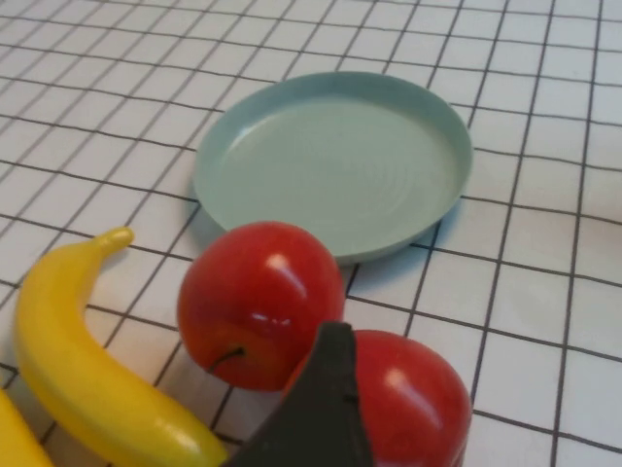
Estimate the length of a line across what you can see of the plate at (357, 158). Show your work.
Physical size ≈ 17.8 cm
Edges: (214, 125), (457, 197)
Size in the image = √((457 - 214)² + (197 - 125)²) = 253 px
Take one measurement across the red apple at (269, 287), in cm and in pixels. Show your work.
Physical size ≈ 7.6 cm
Edges: (202, 366), (313, 237)
Size in the image = √((313 - 202)² + (366 - 237)²) = 170 px
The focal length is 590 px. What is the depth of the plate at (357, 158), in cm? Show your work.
Distance from the camera = focal length × physical size / size in the image = 590 × 17.8 / 253 = 41.5 cm
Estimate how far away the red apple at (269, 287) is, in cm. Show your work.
Distance from the camera = focal length × physical size / size in the image = 590 × 7.6 / 170 = 26.4 cm
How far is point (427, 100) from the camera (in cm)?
41.6
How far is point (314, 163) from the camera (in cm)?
39.4
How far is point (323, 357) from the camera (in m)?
0.098
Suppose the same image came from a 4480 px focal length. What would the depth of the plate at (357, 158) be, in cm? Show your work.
Distance from the camera = focal length × physical size / size in the image = 4480 × 17.8 / 253 = 315.2 cm
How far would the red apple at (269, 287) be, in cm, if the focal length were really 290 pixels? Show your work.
Distance from the camera = focal length × physical size / size in the image = 290 × 7.6 / 170 = 13.0 cm
